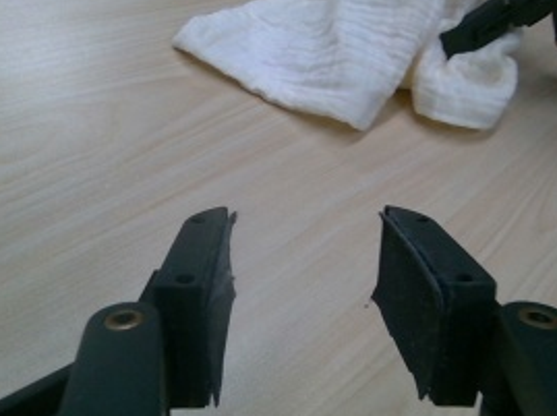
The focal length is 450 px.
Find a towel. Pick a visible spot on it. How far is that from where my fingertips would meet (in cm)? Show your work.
Where the fingertips would meet: pixel (301, 245), depth ≈ 11.4 cm
Towel: pixel (328, 44), depth ≈ 27.4 cm
Ahead = object depth - fingertip depth = 27.4 - 11.4 = 16.0 cm
Right of the fingertips ≈ 3.0 cm
Down from the fingertips ≈ -11.2 cm
Straight-line distance = √(ahead² + right² + down²) = √(16.0² + 3.0² + (-11.2)²) = 19.8 cm
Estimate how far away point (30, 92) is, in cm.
21.3
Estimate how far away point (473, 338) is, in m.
0.073
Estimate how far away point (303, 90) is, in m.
0.261
